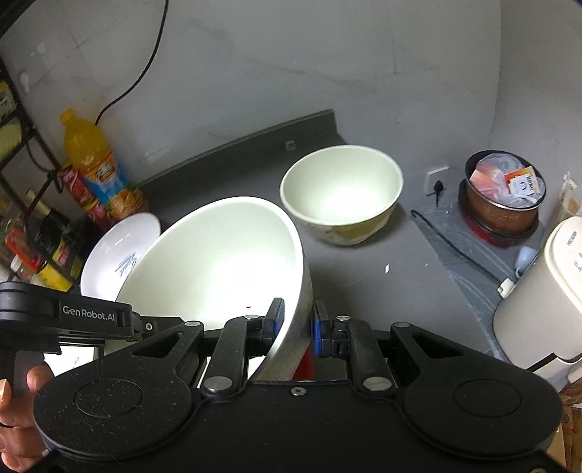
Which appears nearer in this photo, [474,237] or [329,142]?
[329,142]

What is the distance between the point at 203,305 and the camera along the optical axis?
187 mm

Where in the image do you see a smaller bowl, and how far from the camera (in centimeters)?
(342, 194), 37.8 centimeters

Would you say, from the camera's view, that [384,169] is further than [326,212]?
No

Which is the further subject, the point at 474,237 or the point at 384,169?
the point at 474,237

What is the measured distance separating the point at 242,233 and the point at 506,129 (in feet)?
2.72

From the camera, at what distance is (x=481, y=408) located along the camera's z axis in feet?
0.13

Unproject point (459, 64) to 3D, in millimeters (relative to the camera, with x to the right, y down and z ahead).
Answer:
(393, -433, 465)

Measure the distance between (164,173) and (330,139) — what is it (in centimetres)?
34.4

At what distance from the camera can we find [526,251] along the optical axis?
0.44 meters

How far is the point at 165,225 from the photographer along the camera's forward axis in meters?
0.46

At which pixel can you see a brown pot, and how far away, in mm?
[504,196], 464 mm

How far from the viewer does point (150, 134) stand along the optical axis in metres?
0.43

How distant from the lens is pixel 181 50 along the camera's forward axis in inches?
13.49

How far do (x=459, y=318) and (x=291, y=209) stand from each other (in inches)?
8.70

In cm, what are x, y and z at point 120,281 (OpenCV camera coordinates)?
(-30.7, 6.8, 38.8)

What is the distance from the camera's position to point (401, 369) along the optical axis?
73 millimetres

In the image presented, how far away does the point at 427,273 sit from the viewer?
28.8 cm

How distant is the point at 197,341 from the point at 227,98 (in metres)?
0.47
